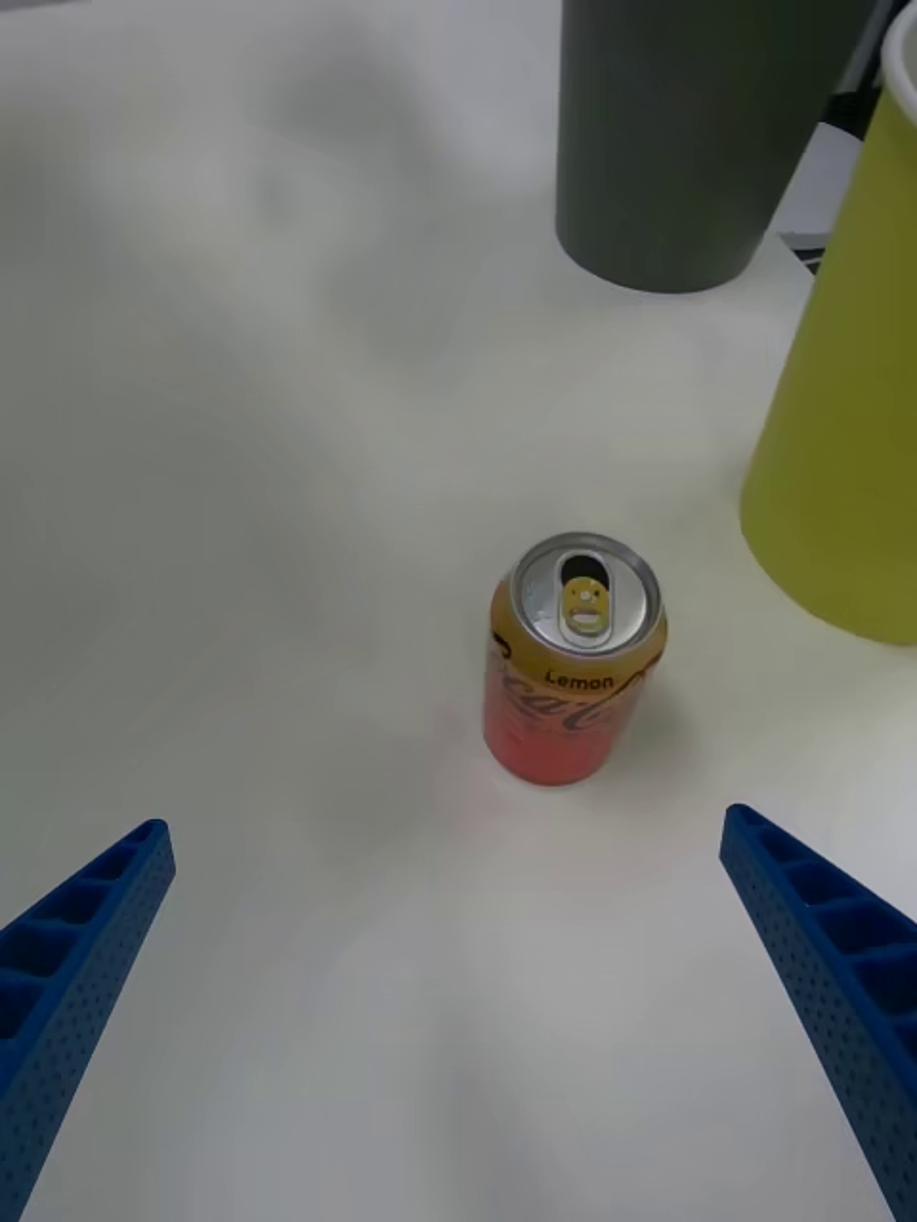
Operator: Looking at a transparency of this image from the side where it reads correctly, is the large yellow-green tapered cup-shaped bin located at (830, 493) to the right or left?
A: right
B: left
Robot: A
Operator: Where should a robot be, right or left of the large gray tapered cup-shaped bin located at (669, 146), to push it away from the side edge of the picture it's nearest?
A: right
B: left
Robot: A
